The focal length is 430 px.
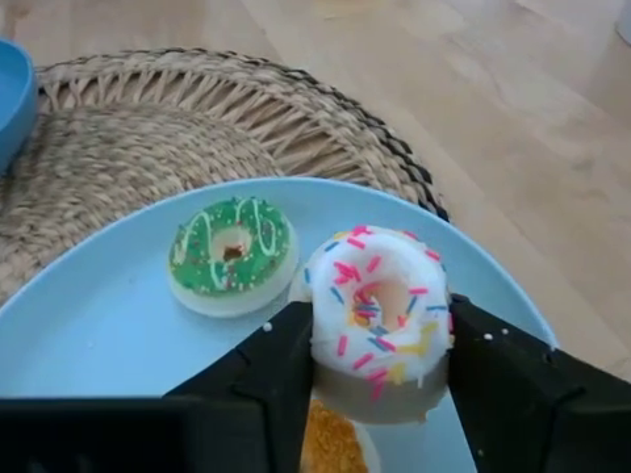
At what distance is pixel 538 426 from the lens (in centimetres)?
6.1

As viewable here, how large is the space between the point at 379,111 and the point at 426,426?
0.574 feet

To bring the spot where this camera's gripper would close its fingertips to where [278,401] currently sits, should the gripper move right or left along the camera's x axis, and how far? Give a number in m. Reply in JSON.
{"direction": "left", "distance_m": 0.022}

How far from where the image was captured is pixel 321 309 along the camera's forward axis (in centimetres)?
9.3

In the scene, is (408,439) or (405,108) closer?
(408,439)

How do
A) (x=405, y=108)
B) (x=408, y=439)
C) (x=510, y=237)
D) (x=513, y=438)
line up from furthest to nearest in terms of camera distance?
(x=405, y=108), (x=510, y=237), (x=408, y=439), (x=513, y=438)

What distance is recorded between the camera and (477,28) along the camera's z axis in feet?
0.979

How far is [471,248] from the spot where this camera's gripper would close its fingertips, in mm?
52

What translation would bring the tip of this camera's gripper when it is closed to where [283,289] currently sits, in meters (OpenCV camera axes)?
(-0.028, -0.001, 0.044)

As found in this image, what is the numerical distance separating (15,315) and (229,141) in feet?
0.421

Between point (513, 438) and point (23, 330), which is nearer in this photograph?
point (513, 438)

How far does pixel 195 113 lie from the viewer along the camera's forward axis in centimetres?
25.7

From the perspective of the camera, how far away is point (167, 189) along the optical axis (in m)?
0.212

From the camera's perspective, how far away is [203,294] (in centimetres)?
14.5

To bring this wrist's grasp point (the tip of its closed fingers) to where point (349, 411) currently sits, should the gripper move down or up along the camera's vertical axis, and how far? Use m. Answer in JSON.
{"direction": "down", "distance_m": 0.017}

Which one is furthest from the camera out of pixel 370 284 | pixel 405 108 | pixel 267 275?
pixel 405 108

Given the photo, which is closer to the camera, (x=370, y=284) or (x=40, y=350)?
(x=370, y=284)

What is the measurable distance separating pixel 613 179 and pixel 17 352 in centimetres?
25.1

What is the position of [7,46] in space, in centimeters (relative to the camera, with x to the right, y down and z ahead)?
(-17.8, -11.0, 25.5)

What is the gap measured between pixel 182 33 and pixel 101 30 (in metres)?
0.073

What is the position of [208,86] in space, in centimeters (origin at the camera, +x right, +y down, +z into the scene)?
(-6.8, -9.6, 27.5)

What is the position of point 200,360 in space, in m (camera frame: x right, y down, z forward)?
(-0.039, 0.042, 0.146)

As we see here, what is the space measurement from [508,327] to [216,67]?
0.263 meters

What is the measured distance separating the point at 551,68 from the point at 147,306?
263mm

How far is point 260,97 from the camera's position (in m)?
0.259

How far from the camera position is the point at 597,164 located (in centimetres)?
19.8

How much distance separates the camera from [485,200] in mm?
190
